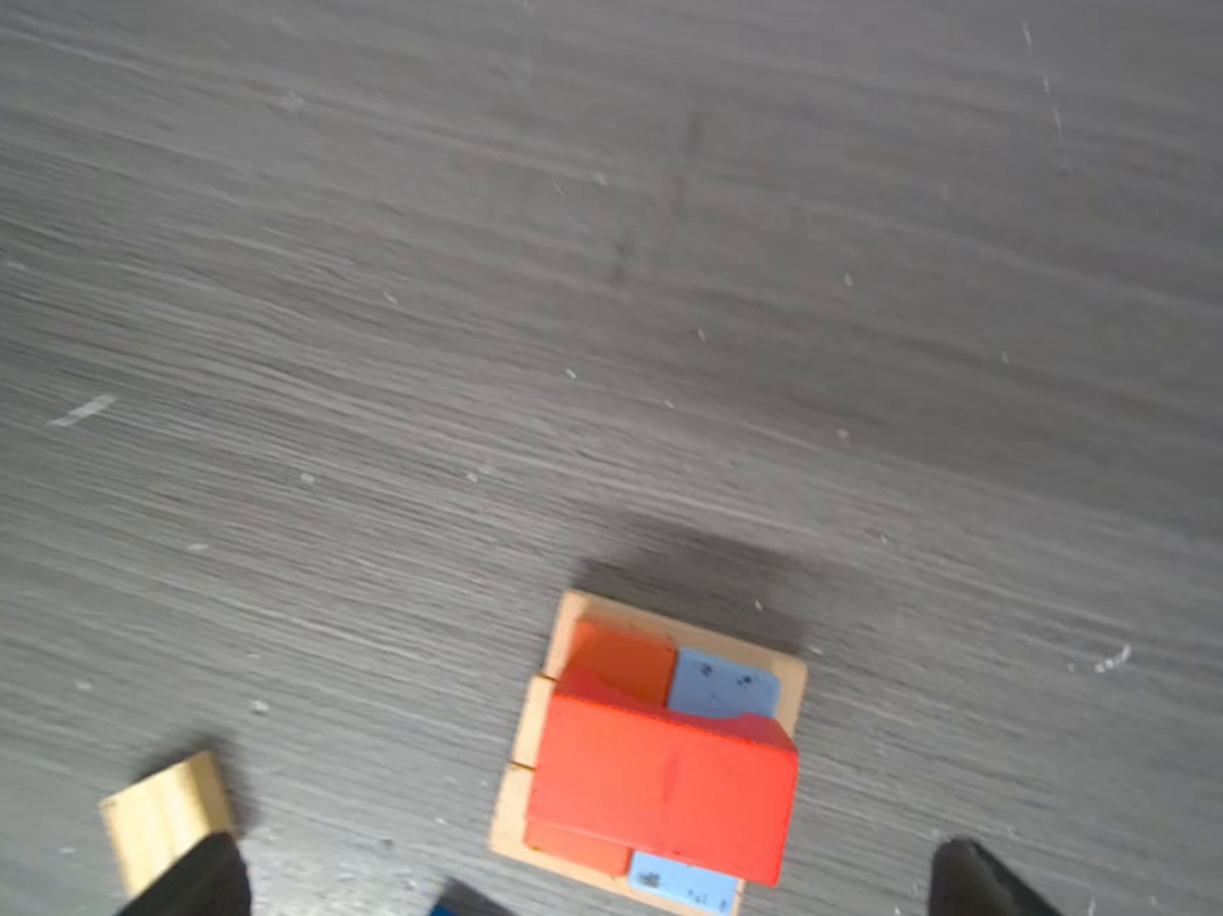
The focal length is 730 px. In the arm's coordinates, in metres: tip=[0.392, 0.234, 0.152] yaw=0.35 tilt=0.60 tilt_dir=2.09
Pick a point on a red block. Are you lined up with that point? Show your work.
Red block: pixel (664, 791)
Spot straight below the gripper: (628, 727)
Error right in the image ≈ 0.008 m
Error up in the image ≈ -0.014 m
Image right, in the arm's axes = (cos(yaw), sin(yaw)) = (cos(0.35), sin(0.35)) = (0.939, 0.343)
Image up, in the arm's axes = (-sin(yaw), cos(yaw)) = (-0.343, 0.939)
Move = error right * image right + error up * image up = 0.008 * (0.939, 0.343) + (-0.014) * (-0.343, 0.939) = (0.012, -0.010) m
Target = tip + move = (0.392, 0.234) + (0.012, -0.010) = (0.404, 0.224) m
Distance to move = sqrt(0.012^2 + (-0.010)^2) = 0.016 m
Lined up (within 0.02 m)? 0.016 < 0.02, so yes
